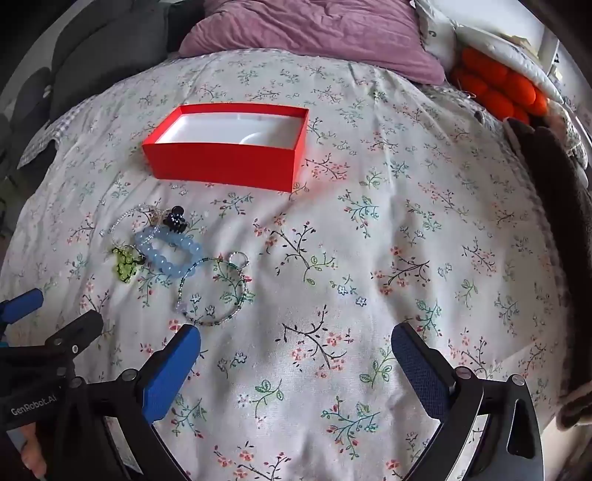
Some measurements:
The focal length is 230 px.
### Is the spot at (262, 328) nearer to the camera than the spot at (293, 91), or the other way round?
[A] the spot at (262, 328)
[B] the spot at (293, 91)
A

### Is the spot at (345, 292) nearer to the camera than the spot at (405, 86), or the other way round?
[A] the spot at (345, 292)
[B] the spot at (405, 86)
A

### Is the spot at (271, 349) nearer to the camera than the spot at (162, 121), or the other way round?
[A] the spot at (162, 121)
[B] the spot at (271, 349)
B

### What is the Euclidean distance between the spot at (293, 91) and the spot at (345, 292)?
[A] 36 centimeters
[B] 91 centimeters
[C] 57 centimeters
A

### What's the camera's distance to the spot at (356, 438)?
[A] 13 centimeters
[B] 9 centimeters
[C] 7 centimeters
A

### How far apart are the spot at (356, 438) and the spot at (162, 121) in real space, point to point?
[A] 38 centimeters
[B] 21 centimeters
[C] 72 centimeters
A

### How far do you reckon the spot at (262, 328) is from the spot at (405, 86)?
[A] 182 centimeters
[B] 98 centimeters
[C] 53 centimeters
C

